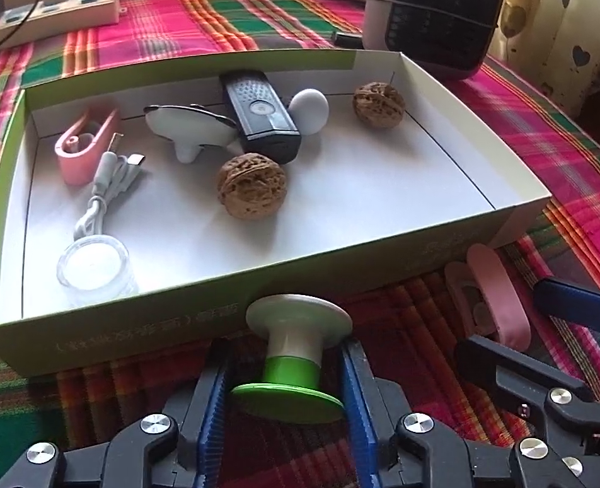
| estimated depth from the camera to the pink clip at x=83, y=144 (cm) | 16.6 |
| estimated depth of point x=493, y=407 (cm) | 12.8 |
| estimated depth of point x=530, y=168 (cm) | 24.4 |
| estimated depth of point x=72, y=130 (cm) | 15.9 |
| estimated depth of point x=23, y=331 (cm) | 8.5 |
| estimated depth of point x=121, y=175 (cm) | 15.7 |
